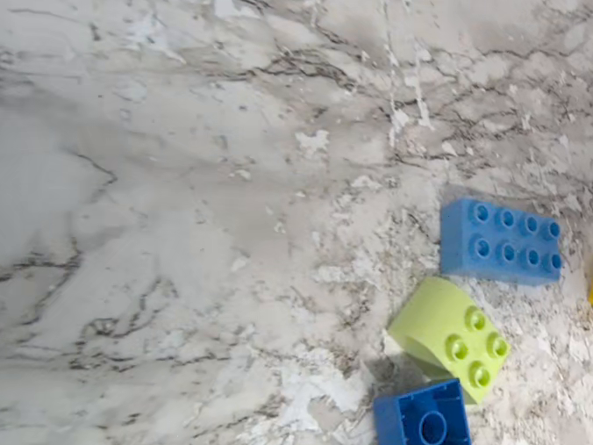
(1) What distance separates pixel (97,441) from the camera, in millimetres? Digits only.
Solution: 220
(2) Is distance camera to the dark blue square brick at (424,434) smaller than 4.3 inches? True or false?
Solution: False
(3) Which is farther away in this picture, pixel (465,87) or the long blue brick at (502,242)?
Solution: pixel (465,87)
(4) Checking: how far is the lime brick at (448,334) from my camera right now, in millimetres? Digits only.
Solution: 252
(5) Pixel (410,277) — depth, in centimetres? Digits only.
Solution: 27.5
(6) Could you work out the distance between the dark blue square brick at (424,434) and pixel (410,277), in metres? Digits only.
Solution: 0.066
